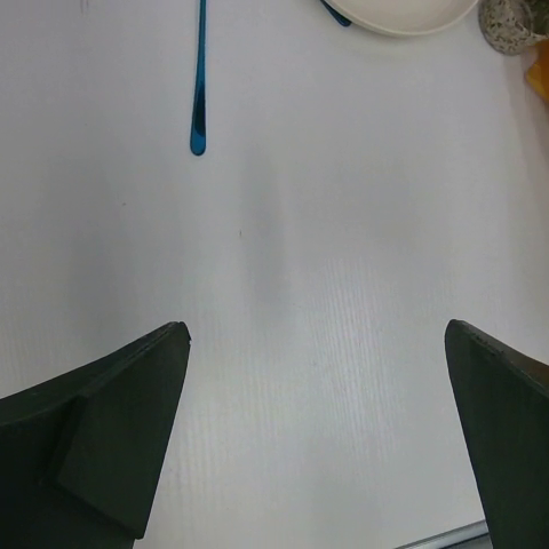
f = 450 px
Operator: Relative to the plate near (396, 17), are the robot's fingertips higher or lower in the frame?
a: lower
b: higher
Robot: a
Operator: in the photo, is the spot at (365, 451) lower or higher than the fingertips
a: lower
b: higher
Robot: a
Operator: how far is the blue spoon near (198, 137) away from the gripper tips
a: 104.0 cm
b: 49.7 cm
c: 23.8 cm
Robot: c
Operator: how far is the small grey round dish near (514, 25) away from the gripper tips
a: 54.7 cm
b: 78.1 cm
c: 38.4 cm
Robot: c
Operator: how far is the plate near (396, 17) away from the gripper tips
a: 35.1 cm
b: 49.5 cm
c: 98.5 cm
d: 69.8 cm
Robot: a
